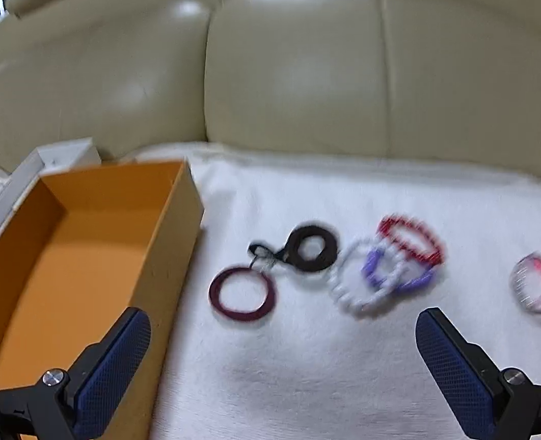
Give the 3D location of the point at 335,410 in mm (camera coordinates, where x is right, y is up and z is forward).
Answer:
(39, -117, 164)

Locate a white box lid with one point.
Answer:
[1,217]

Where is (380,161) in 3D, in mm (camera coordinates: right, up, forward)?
(130, 70, 353)

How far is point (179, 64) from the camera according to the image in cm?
40.0

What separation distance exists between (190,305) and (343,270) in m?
0.123

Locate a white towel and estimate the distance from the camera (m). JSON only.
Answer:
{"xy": [306, 406], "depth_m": 0.168}

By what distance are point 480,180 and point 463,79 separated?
12.8 cm

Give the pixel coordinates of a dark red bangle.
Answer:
(241, 293)

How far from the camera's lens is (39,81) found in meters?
0.418

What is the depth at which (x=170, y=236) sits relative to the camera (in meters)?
0.220

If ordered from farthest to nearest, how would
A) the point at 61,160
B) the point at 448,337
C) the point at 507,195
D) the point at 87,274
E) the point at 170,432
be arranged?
the point at 61,160 → the point at 507,195 → the point at 87,274 → the point at 170,432 → the point at 448,337

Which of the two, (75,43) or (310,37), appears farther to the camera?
(75,43)

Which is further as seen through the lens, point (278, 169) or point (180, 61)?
point (180, 61)

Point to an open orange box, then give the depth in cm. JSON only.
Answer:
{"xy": [77, 278], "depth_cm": 25.1}

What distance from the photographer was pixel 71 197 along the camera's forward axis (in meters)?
0.302

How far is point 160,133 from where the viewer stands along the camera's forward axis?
41.5cm

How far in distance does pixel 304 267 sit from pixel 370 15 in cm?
32.0

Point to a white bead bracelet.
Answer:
[357, 283]

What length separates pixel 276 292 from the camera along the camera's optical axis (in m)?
0.233

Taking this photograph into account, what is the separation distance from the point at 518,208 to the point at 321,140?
255 millimetres

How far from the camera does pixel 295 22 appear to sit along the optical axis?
34.5 cm

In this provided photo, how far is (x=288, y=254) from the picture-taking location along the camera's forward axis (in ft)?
0.814
